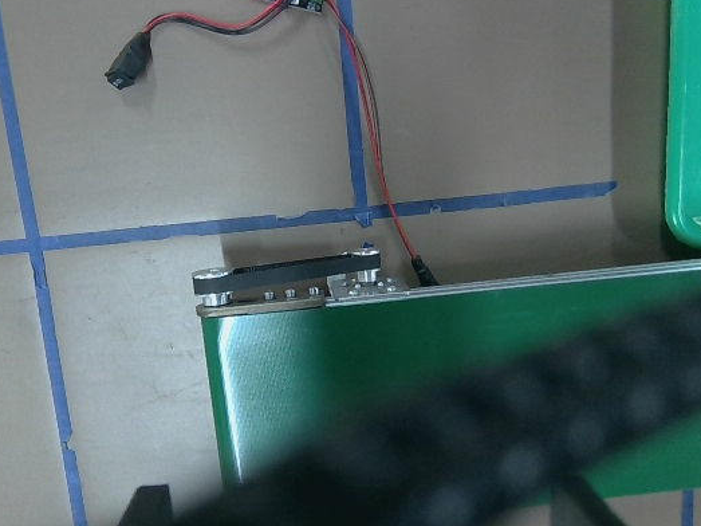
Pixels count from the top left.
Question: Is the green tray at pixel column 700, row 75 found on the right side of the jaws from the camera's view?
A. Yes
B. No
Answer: A

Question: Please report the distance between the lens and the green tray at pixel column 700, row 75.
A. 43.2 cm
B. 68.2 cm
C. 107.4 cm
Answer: A

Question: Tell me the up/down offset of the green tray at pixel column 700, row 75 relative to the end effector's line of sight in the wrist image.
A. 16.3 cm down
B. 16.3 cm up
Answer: B

